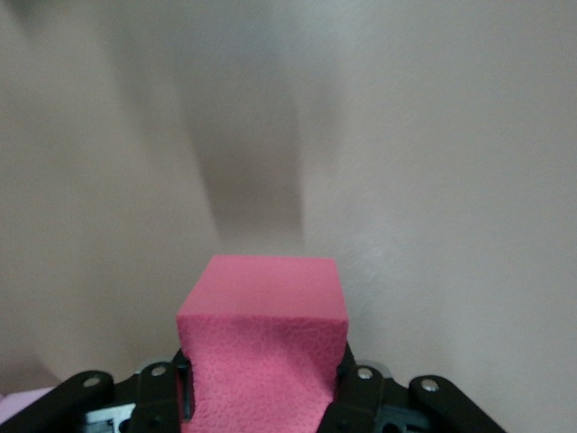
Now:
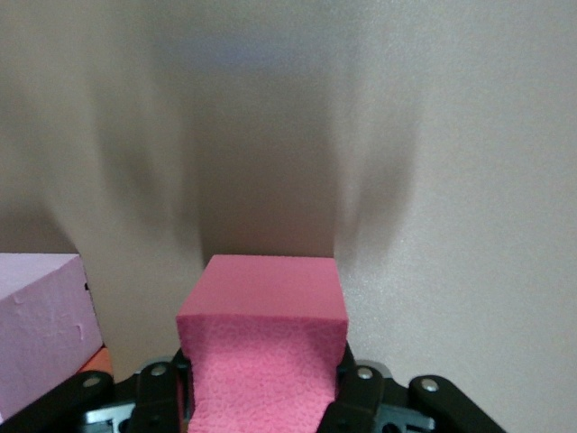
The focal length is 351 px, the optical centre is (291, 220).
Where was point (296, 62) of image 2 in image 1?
[153, 272]
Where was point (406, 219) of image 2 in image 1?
hidden
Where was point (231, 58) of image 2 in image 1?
[120, 275]
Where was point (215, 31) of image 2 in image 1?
[108, 264]
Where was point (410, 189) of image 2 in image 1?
hidden
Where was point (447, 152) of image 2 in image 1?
hidden
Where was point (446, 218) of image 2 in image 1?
hidden
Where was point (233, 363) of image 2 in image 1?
moved
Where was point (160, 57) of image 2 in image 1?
[84, 280]
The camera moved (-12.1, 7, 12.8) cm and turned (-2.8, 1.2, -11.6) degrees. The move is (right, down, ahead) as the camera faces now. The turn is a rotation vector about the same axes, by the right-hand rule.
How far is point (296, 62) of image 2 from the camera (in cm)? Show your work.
In image 1: (153, 272)
Lens distortion: small
Corrected for the turn = (153, 272) rotated by (2.8, -1.2, 11.6) degrees = (139, 225)
Shift in y = 225 - 62 = 163 px
Pixels from centre = 225 - 220 = 5 px
Depth = (focal length · move down - pixels from centre · move ahead) / shift = (351 · 7 - 5 · 12.8) / 163 = (2457 - 64) / 163 = 2393 / 163 = 14.7 cm
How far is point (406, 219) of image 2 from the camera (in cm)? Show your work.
In image 1: hidden, so can't triangulate
Depth by eye ≈ 16.2 cm
